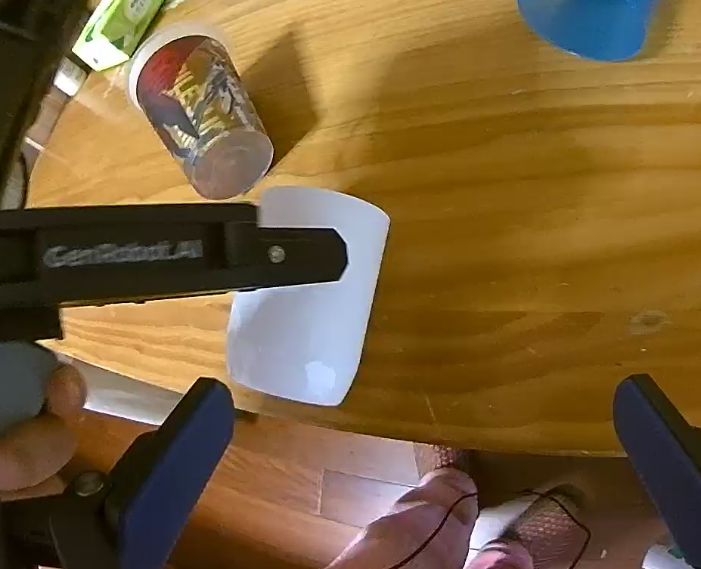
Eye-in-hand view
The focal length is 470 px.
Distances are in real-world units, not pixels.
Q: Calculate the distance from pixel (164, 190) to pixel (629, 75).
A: 0.331 meters
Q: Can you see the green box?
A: yes
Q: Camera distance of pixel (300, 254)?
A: 0.144 meters
